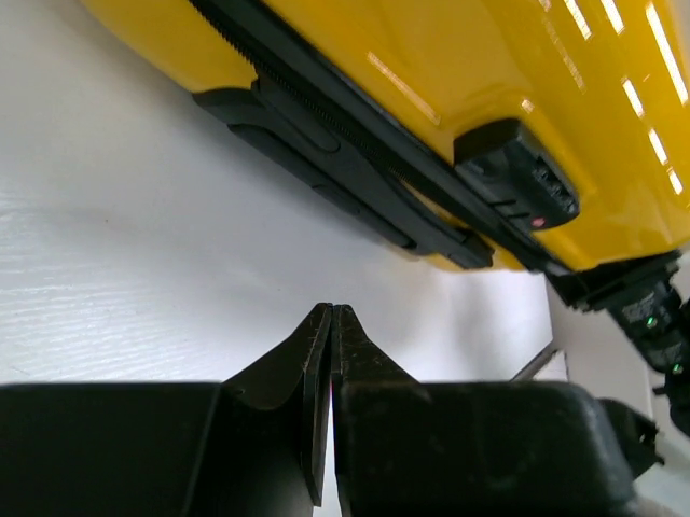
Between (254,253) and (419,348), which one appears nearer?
(254,253)

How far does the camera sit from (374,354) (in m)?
0.096

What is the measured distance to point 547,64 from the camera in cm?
15.0

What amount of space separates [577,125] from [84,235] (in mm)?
213

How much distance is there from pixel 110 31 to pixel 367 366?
0.663 feet

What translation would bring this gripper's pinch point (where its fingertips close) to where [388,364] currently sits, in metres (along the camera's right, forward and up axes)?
(0.015, -0.059, -0.005)

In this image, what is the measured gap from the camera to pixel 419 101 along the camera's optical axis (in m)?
0.176

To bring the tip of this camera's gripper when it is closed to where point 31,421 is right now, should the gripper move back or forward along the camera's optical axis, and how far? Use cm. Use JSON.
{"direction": "back", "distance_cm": 11.7}

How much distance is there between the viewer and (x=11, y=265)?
157 millimetres

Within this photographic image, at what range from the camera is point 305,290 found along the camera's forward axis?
0.277 meters

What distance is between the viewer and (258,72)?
0.573 ft

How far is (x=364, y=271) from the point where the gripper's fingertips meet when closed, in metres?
0.181

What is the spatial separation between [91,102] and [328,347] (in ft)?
0.533

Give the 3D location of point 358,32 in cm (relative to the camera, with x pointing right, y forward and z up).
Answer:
(0.4, 15.2, 8.4)

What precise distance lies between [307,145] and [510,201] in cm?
10.5

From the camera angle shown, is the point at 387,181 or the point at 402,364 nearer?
the point at 387,181

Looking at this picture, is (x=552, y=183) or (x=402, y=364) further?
(x=402, y=364)

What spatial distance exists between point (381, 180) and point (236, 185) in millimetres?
83

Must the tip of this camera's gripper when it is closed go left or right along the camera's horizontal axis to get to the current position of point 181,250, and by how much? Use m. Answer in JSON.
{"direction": "left", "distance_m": 0.078}

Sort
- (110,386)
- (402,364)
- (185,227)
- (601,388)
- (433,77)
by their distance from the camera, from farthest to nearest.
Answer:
1. (601,388)
2. (402,364)
3. (185,227)
4. (433,77)
5. (110,386)

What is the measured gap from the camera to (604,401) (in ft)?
1.653

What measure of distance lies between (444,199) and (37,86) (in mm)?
189

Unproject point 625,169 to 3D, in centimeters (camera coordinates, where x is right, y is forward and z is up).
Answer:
(13.0, 19.6, 4.5)

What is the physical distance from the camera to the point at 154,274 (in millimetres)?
200

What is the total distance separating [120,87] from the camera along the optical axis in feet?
0.638

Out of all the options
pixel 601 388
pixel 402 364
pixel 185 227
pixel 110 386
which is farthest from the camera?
pixel 601 388

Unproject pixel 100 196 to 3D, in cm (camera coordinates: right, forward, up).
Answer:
(-10.9, 18.4, 3.0)
